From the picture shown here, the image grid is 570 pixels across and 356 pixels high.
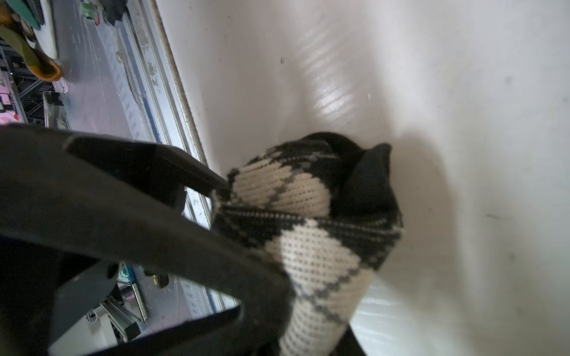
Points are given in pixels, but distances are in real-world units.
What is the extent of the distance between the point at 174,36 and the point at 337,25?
0.468 ft

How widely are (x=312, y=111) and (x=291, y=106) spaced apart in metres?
0.01

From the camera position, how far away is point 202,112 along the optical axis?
0.16m

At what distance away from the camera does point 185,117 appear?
169 millimetres

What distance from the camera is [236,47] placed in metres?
0.12

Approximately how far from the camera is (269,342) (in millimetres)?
59

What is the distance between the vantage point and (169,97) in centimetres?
18.0

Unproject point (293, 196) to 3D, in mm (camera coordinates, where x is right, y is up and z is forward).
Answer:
(0, -7, 62)

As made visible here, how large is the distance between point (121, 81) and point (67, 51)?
254 mm

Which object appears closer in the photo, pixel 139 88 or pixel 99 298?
pixel 99 298

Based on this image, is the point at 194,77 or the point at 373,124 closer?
the point at 373,124

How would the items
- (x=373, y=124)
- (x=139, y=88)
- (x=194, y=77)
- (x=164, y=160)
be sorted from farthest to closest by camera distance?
1. (x=139, y=88)
2. (x=194, y=77)
3. (x=164, y=160)
4. (x=373, y=124)

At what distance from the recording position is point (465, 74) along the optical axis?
6.4 centimetres

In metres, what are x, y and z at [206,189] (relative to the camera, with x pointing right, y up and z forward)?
(-0.046, -0.008, 0.109)

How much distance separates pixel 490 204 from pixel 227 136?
141mm

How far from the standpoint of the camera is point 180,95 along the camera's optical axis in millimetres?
169

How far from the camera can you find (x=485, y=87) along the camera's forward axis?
62 millimetres
